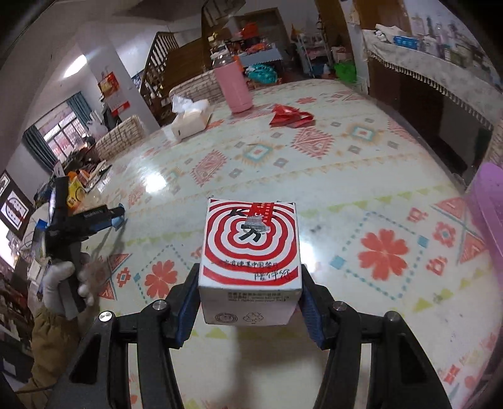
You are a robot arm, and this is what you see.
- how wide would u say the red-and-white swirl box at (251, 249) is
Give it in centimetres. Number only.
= 5.3
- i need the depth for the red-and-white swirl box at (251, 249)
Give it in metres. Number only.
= 0.100
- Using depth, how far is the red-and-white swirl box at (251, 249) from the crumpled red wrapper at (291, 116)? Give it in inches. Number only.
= 12.9
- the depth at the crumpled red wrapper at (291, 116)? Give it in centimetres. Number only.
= 33.5
